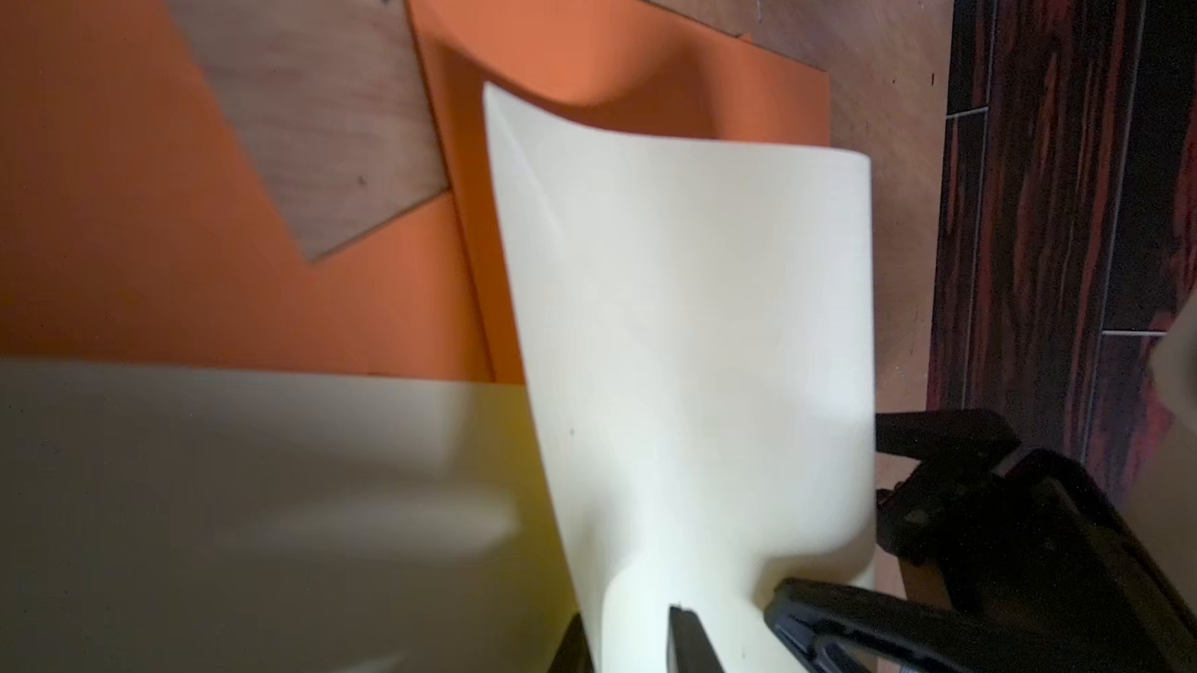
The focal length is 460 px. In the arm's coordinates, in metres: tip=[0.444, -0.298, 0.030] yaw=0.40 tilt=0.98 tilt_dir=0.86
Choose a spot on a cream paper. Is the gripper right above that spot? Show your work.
Cream paper: at (686, 347)
Going straight down, the gripper lands at: (625, 632)
Error right in the image: about 0.017 m
Error up in the image: about 0.055 m
Image right, in the arm's axes = (cos(yaw), sin(yaw)) = (cos(0.40), sin(0.40)) = (0.921, 0.389)
Image up, in the arm's axes = (-sin(yaw), cos(yaw)) = (-0.389, 0.921)
Move = error right * image right + error up * image up = 0.017 * (0.921, 0.389) + 0.055 * (-0.389, 0.921) = (-0.006, 0.057) m
New position = tip + move = (0.444, -0.298) + (-0.006, 0.057) = (0.438, -0.241) m
Length of the move = sqrt((-0.006)^2 + 0.057^2) = 0.057 m
Lined up (within 0.02 m)? 0.057 >= 0.02, so no
